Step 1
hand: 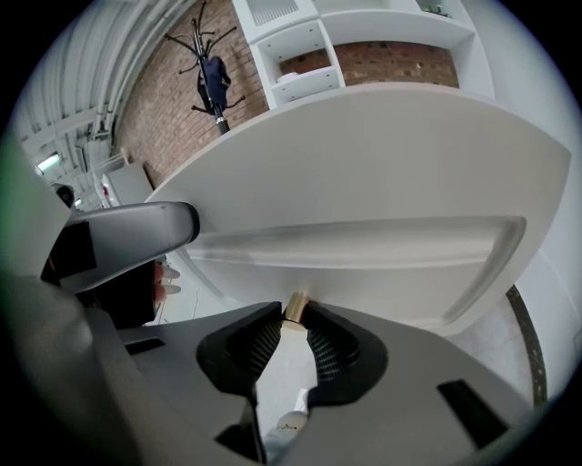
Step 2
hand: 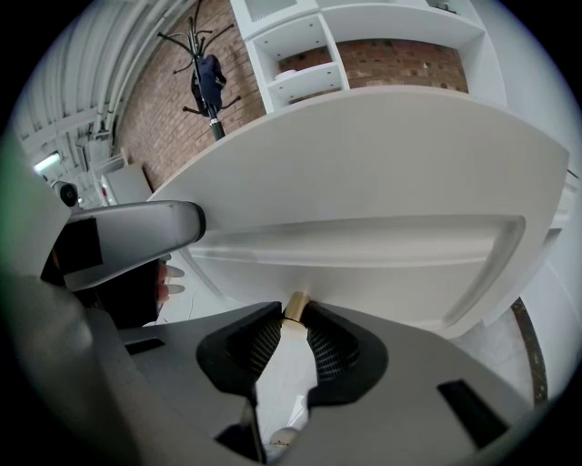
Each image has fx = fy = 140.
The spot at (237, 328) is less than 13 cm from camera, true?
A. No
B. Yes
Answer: B
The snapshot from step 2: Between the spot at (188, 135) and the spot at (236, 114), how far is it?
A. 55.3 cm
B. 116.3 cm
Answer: A
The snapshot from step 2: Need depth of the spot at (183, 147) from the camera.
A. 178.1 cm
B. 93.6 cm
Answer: B
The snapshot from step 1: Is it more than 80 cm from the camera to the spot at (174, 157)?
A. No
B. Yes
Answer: B
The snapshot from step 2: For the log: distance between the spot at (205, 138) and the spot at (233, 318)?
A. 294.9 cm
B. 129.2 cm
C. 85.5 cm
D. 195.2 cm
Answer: B
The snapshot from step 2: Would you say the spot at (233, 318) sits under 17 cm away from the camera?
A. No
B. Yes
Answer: B
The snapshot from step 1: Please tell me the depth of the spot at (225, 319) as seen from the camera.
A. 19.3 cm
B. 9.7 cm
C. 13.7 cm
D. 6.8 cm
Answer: D
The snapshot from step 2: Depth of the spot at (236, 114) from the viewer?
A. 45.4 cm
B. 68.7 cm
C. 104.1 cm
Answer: B
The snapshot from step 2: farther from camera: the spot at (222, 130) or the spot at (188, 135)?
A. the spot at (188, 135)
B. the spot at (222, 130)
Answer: A
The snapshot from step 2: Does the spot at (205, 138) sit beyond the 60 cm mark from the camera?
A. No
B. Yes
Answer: B
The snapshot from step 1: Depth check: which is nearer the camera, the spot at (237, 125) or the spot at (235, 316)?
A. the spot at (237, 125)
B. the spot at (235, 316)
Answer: B
